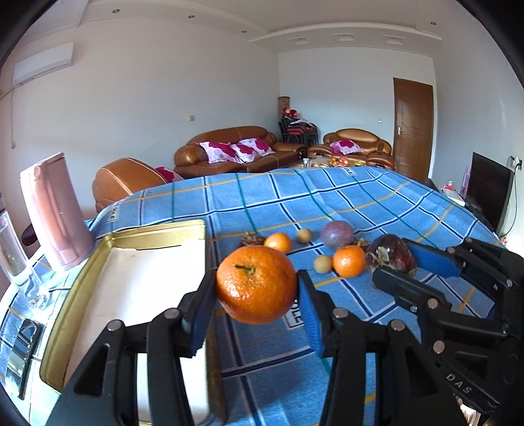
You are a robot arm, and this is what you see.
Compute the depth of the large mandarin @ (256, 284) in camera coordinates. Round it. 4 in
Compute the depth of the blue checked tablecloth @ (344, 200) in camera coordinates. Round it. 17 in
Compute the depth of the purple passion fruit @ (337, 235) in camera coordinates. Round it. 11 in
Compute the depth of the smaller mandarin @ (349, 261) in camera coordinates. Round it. 9 in
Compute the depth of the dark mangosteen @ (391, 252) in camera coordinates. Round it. 4 in
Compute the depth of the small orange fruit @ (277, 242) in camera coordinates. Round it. 11 in
